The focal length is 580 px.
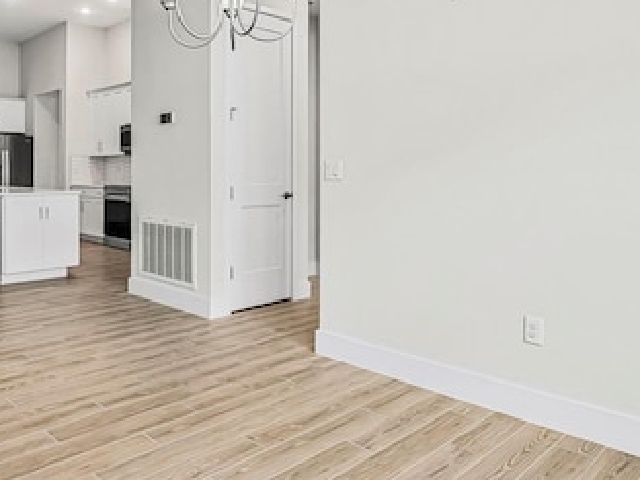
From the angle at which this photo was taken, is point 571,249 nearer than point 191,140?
Yes

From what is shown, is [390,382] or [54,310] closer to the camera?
[390,382]

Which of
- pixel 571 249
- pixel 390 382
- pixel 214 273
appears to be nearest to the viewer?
pixel 571 249

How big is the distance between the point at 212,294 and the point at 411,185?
1824 millimetres

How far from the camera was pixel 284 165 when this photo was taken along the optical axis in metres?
4.69

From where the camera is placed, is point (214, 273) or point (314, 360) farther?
point (214, 273)

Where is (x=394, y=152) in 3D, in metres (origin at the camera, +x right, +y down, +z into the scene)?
(0.38, -0.48, 3.16)

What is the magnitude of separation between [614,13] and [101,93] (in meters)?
6.90

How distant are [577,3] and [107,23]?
721 centimetres

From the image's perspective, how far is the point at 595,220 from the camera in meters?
2.59

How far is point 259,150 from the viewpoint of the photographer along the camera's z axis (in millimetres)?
4481

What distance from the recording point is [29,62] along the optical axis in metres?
8.60

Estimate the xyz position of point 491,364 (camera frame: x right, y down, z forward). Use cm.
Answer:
(77, 56, 293)

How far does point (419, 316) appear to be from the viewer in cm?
316

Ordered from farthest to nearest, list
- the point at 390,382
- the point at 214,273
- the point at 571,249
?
the point at 214,273 > the point at 390,382 > the point at 571,249

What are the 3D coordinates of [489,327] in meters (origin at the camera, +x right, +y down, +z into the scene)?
(0.77, 0.39, 2.92)

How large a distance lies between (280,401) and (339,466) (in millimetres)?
629

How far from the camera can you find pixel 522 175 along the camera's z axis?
2.74 m

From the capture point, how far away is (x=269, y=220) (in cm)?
464

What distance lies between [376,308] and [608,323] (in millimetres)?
1129

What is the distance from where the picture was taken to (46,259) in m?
5.24

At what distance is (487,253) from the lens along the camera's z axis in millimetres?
2890

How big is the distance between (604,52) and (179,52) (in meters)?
2.94
